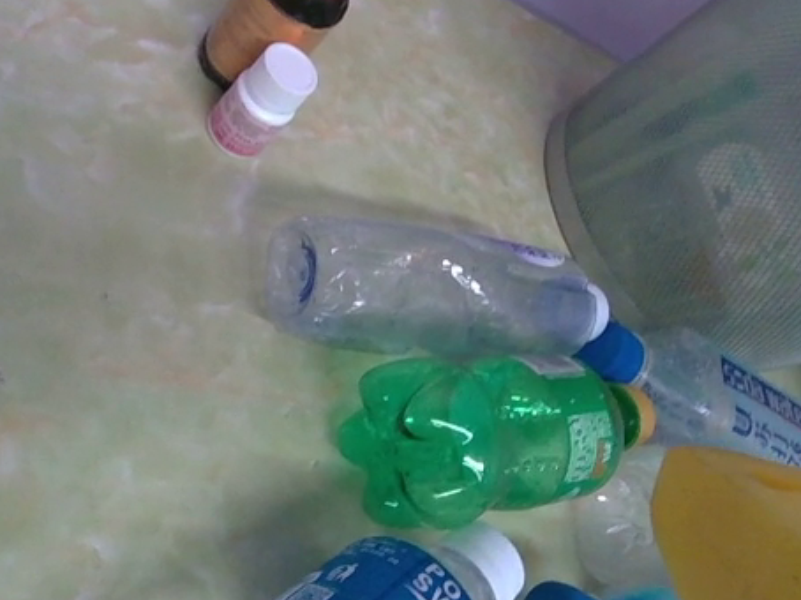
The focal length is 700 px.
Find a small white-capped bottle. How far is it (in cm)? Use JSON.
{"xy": [274, 87], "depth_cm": 27.5}
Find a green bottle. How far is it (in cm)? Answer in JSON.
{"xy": [454, 442], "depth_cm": 23.9}
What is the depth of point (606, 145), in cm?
41.8
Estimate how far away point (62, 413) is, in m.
0.225
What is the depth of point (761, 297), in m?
0.363
